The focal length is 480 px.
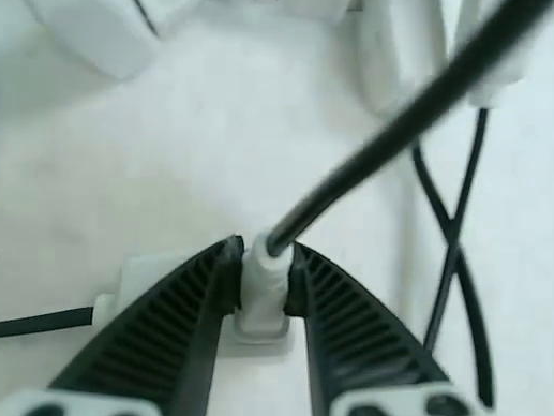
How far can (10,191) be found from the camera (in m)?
0.158

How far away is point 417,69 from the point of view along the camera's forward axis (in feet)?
0.493

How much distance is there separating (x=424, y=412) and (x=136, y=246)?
109 millimetres

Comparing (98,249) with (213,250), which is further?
(98,249)

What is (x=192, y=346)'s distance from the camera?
0.312 ft

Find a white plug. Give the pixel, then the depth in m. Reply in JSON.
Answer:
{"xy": [261, 297], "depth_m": 0.126}

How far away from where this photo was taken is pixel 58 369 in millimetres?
150

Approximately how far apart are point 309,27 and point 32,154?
0.350 feet

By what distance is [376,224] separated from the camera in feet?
0.551

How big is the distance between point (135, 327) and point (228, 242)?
1.56 inches

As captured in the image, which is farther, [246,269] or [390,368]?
[246,269]

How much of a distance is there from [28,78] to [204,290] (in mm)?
107

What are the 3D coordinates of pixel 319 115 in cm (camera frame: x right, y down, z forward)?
(1.5, -3.4, 17.3)

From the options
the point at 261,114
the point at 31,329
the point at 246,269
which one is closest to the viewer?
the point at 246,269

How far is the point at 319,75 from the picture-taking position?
0.176 metres

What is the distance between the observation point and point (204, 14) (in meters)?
0.176

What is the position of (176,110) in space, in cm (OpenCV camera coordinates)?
(-3.5, -3.4, 16.9)

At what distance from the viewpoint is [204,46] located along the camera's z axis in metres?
0.174
